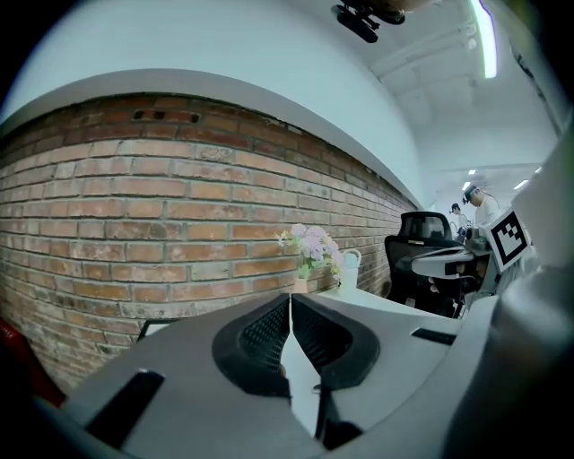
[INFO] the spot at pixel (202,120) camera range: 12.4 inches.
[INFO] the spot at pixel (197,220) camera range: 13.1 inches.
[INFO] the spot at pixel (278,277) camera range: 18.2 inches.
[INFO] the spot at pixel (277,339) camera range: 3.0 inches.
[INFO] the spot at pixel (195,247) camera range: 12.9 inches.
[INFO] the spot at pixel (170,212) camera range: 11.5 inches.
